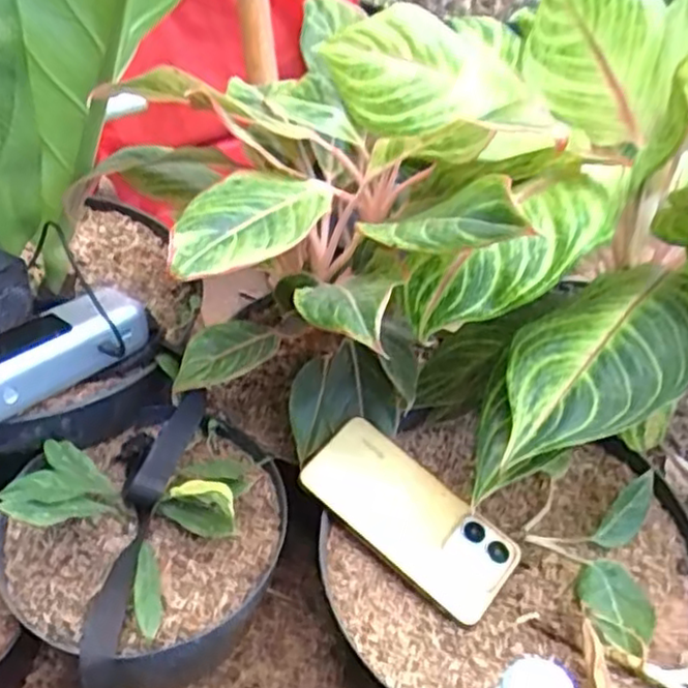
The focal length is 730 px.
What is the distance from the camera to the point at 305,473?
551 mm

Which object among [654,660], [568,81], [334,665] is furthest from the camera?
[334,665]

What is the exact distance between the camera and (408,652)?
1.667ft

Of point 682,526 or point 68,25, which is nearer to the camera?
point 68,25

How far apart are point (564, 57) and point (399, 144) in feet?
0.511

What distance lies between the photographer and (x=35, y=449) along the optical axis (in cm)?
57.4

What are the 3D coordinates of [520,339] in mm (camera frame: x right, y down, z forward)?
(115, -2, 478)

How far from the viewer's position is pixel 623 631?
494 millimetres

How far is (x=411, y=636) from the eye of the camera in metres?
0.515

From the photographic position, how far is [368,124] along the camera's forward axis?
54.8cm

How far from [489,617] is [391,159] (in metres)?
0.330

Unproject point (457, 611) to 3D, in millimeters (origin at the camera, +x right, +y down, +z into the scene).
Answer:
(82, 193, 522)

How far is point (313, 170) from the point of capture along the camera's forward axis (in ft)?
1.893

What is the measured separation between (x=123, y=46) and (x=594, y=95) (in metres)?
0.342

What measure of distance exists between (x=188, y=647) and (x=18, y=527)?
167 millimetres

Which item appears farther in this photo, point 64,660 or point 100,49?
point 64,660

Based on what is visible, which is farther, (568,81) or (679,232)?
(568,81)

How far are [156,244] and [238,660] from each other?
0.405 meters

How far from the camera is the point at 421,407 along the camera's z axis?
570mm

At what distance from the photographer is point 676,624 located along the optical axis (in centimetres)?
50.4

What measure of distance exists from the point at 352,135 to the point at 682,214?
238 millimetres

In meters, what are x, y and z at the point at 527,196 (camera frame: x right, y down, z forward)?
(0.114, -0.092, 0.463)

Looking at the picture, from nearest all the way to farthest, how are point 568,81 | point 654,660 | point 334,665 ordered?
point 654,660, point 568,81, point 334,665
